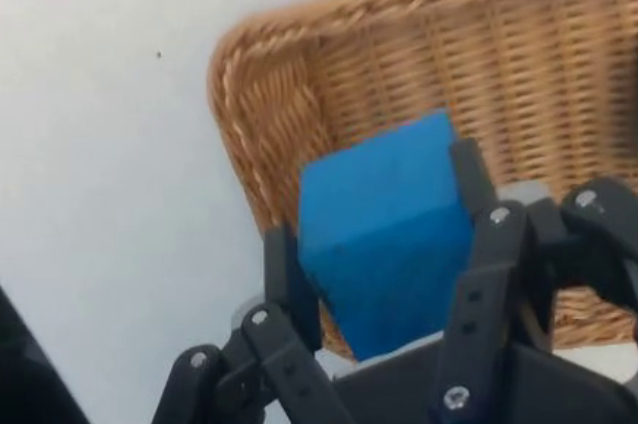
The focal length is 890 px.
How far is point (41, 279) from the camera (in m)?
0.57
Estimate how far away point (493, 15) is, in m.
0.38
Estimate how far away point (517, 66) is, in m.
0.39
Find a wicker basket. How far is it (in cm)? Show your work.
Location: (528, 54)
Edges: (217, 119), (635, 69)
Apparent span = sqrt((635 - 217)^2 + (119 - 69)^2) = 421 px
Physical span: about 18.0 cm
Depth = focal length * physical span / apparent span = 890 * 18.0 / 421 = 38.1 cm
